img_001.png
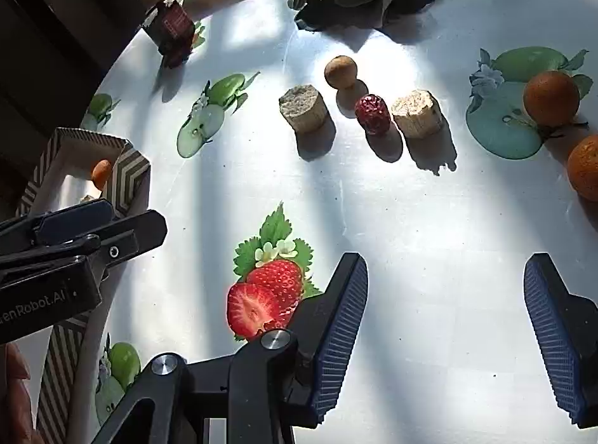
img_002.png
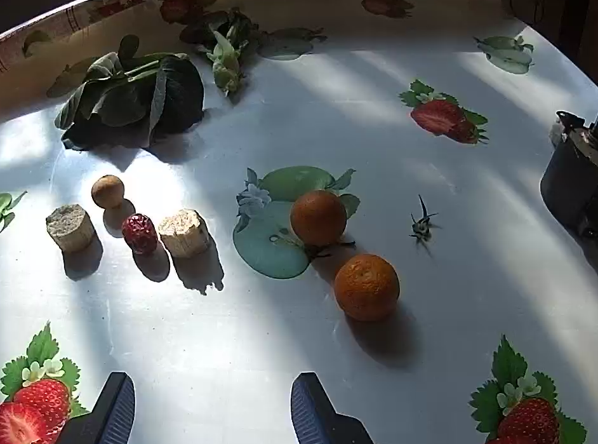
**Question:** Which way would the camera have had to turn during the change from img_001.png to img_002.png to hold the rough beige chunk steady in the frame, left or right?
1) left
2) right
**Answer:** 1

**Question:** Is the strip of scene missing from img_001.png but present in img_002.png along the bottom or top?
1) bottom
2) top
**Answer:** 2

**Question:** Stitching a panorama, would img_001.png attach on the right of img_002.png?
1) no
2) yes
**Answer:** 1

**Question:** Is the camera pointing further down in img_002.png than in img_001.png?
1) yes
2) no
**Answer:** 2

